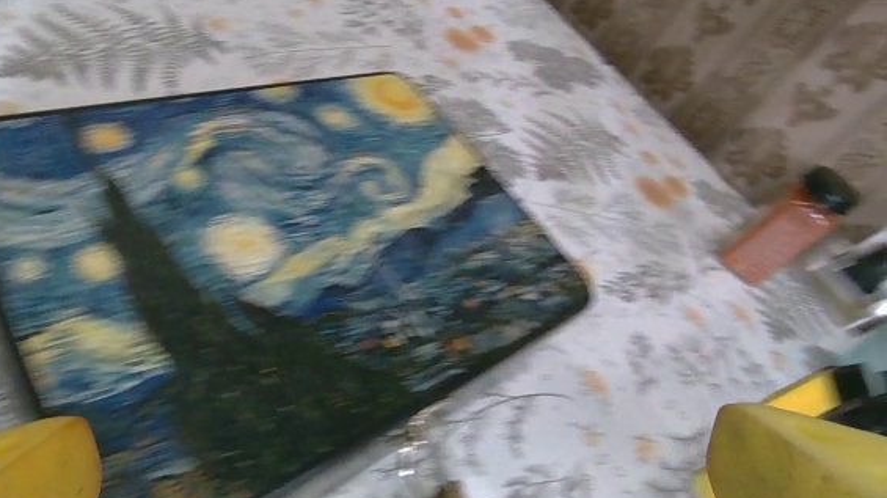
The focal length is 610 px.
Estimate the physical length of the orange bottle from the picture.
a) 4.3 inches
b) 2.8 inches
a
Would the orange bottle go between two walls 3 inches apart?
a) No
b) Yes
b
